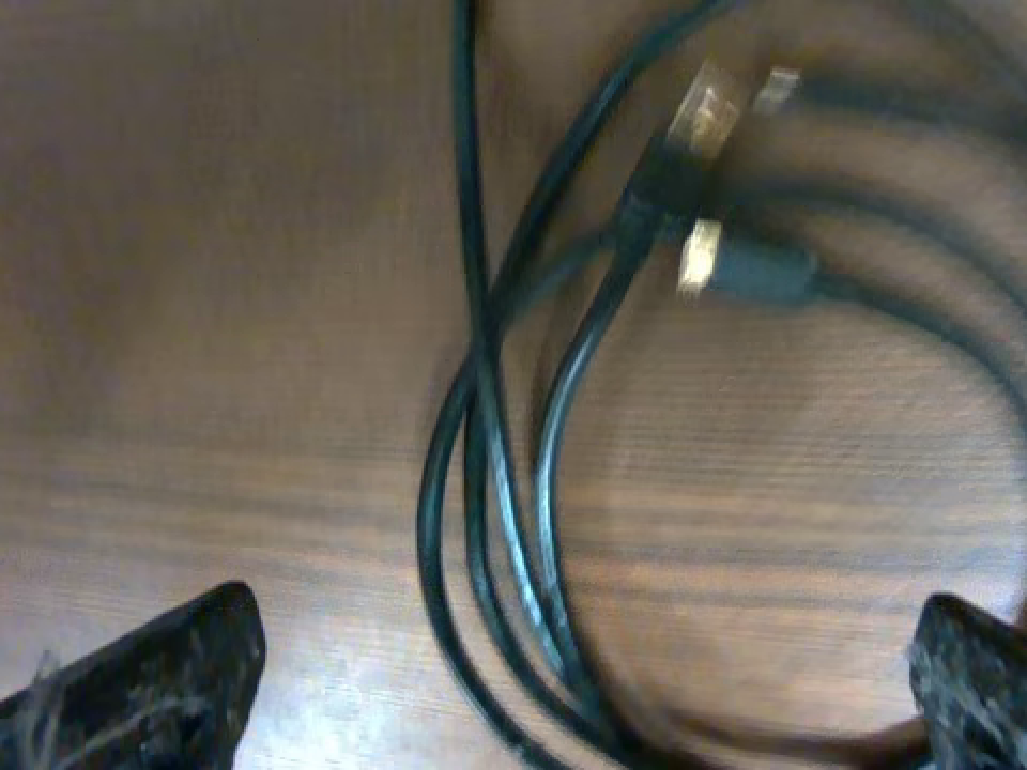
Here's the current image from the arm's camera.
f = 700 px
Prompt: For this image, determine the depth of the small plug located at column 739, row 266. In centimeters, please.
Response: 15.4

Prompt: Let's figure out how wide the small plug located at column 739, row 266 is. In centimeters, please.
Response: 1.3

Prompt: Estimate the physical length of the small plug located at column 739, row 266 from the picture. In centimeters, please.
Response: 2.9

